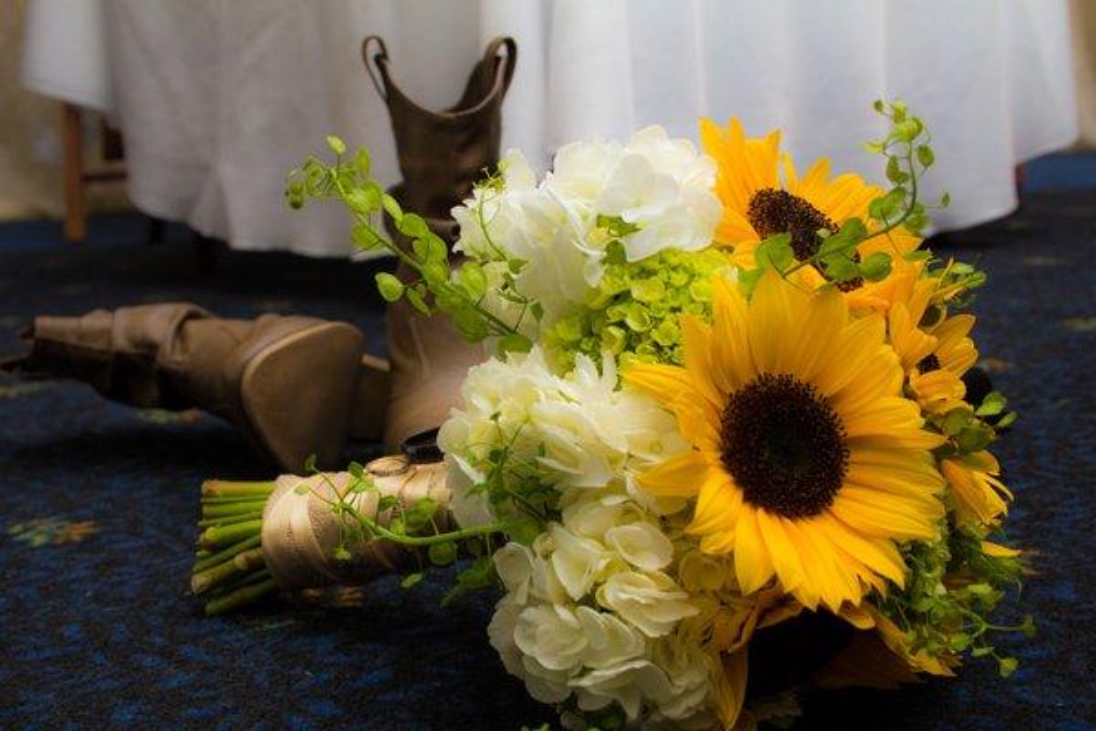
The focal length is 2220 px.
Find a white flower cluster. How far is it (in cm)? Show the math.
Location: (592, 543)
Opposite edges: (519, 357), (643, 722)
Span in pixels = √((643 - 519)² + (722 - 357)²) = 385 px
Actual span ≈ 16.4 cm
Distance = focal length × actual span / span in pixels = 2220 × 16.4 / 385 = 94.6 cm
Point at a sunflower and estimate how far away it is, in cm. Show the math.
Location: (797, 444)
Opposite edges: (716, 280), (870, 587)
Span in pixels = √((870 - 716)² + (587 - 280)²) = 343 px
Actual span ≈ 14.7 cm
Distance = focal length × actual span / span in pixels = 2220 × 14.7 / 343 = 95.1 cm
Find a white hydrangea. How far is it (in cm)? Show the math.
Location: (583, 207)
Opposite edges: (457, 249), (715, 178)
Span in pixels = √((715 - 457)² + (249 - 178)²) = 268 px
Actual span ≈ 12.1 cm
Distance = focal length × actual span / span in pixels = 2220 × 12.1 / 268 = 100.2 cm
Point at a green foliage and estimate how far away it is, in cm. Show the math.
Location: (415, 251)
Opposite edges: (307, 159), (526, 349)
Span in pixels = √((526 - 307)² + (349 - 159)²) = 290 px
Actual span ≈ 13.3 cm
Distance = focal length × actual span / span in pixels = 2220 × 13.3 / 290 = 101.8 cm
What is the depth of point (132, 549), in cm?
131.6
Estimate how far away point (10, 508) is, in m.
1.427
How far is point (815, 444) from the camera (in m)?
0.958
